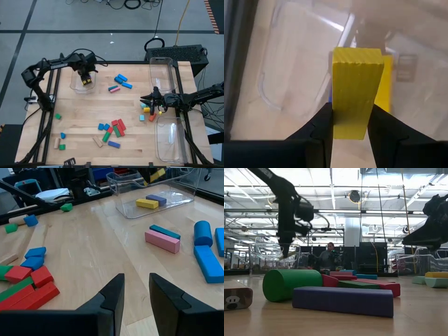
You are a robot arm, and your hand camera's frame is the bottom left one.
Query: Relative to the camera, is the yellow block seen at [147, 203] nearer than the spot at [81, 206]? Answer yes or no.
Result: Yes
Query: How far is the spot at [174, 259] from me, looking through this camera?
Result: 266 mm
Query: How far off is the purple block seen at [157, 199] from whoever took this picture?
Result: 458 mm
